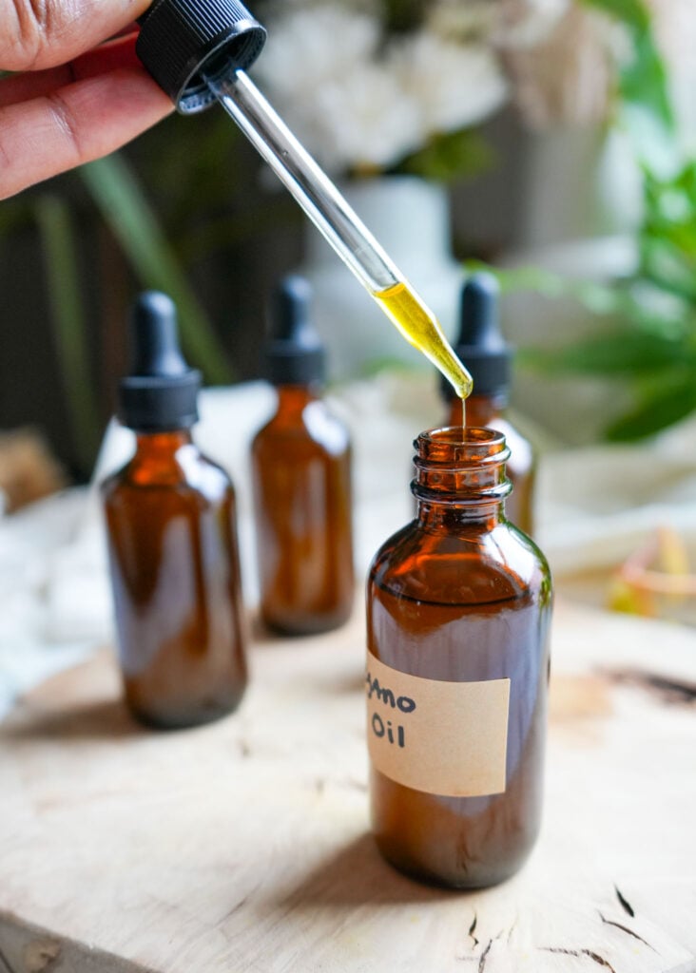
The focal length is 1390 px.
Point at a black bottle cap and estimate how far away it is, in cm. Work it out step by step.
Pixel: (158, 372)
Endpoints: (153, 291), (161, 431)
Size in the image = sqrt((161 - 153)^2 + (431 - 291)^2) = 140 px
Real size: about 3.4 cm
Depth = focal length * real size / size in the image = 1390 * 3.4 / 140 = 33.8 cm
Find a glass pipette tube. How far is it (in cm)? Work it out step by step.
Pixel: (337, 224)
Endpoints: (222, 78), (468, 393)
Size in the image = sqrt((468 - 222)^2 + (393 - 78)^2) = 400 px
Real size: about 8.4 cm
Depth = focal length * real size / size in the image = 1390 * 8.4 / 400 = 29.2 cm
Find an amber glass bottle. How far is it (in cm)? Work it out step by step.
Pixel: (459, 673)
Endpoints: (455, 883), (459, 428)
Size in the image = sqrt((459 - 455)^2 + (883 - 428)^2) = 455 px
Real size: about 9.5 cm
Depth = focal length * real size / size in the image = 1390 * 9.5 / 455 = 29.0 cm
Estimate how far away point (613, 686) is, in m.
0.373
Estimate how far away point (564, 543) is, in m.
0.462
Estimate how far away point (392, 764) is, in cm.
29.6
